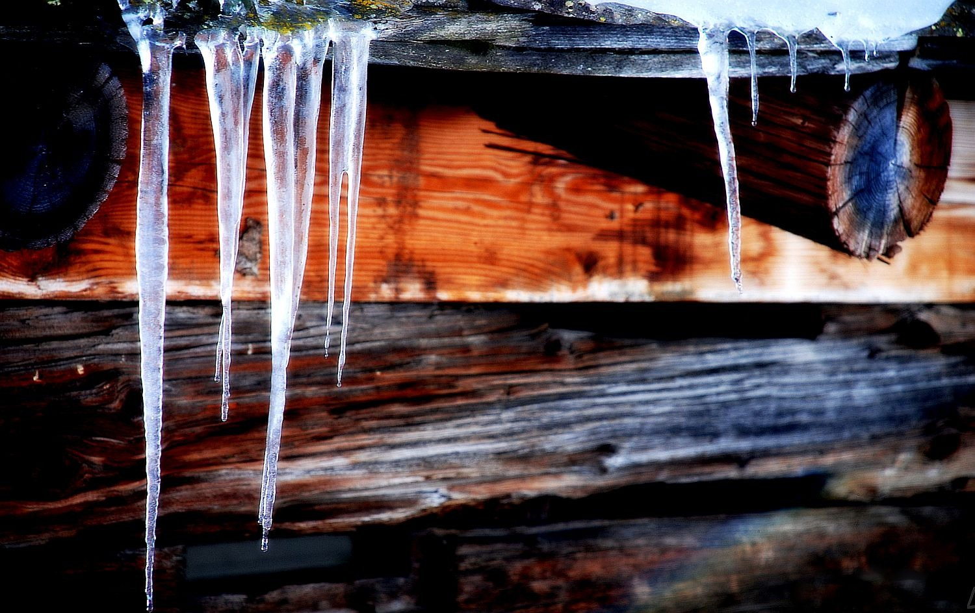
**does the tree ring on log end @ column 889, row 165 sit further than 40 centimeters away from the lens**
Yes

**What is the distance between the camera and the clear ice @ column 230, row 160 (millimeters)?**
668 millimeters

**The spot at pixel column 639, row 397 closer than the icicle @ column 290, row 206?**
No

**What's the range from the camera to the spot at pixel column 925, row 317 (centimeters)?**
107.0 centimeters

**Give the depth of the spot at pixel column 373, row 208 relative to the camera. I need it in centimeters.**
87.7 centimeters

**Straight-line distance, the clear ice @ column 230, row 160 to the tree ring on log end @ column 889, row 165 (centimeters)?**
56.8 centimeters

